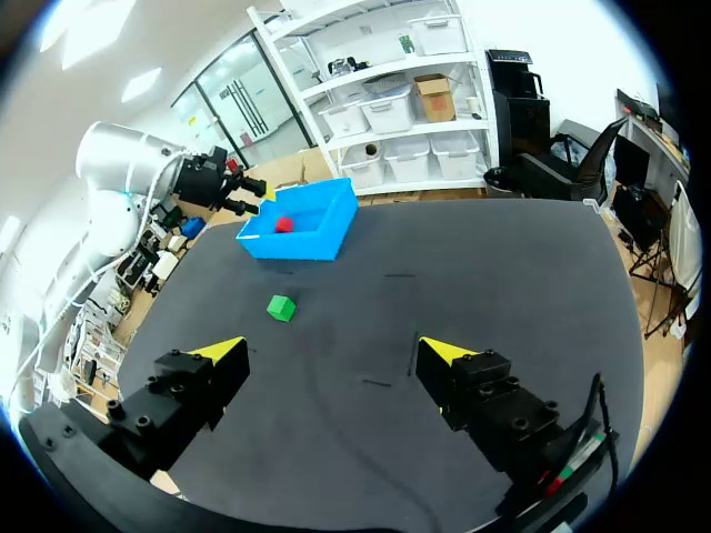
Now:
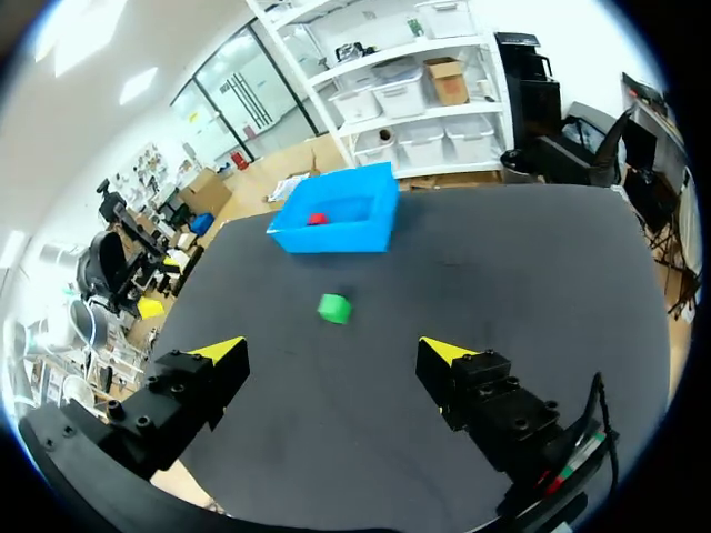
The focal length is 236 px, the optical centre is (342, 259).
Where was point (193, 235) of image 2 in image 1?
[184, 238]
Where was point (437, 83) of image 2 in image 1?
[424, 100]
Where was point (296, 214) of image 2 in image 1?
[264, 222]
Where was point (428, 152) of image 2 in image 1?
[413, 168]
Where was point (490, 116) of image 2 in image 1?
[477, 133]
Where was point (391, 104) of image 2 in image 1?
[378, 120]
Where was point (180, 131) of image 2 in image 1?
[179, 133]
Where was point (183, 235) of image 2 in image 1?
[174, 238]
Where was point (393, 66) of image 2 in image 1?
[384, 81]
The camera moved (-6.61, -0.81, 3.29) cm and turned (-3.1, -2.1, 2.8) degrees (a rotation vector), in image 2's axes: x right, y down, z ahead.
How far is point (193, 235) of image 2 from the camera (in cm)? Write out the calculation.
Same point in image 1: (184, 238)
Lens distortion: too large to triangulate
Depth by eye ≈ 293.4 cm
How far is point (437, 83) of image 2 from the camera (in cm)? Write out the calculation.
Same point in image 1: (424, 100)
Lens distortion: too large to triangulate
Depth by eye ≈ 92.4 cm
